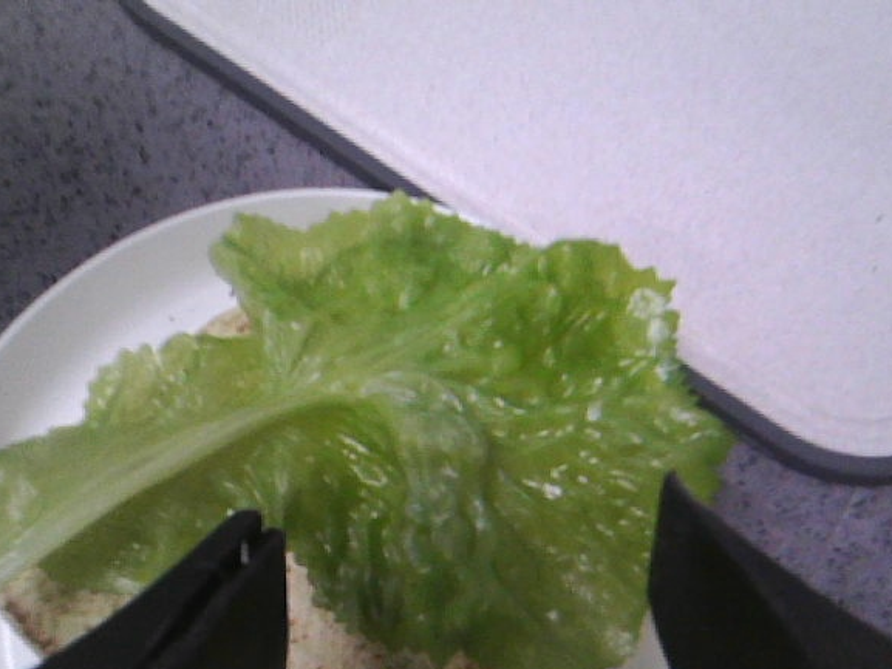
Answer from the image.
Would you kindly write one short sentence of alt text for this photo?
A frilly green lettuce leaf lies over a tan, bread-like round on a white plate, with dark gripper fingers in front.
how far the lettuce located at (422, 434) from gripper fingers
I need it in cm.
The fingertips are 4.7 centimetres from the lettuce located at (422, 434).
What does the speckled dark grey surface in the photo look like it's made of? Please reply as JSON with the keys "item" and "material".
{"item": "speckled dark grey surface", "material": "stone or stone-effect laminate"}
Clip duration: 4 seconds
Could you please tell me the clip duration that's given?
4 seconds
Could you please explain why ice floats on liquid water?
Ice floats because water expands as it freezes, making it less dense than the liquid.
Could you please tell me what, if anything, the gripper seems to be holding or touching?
Possibly nothing; contact isn't clear
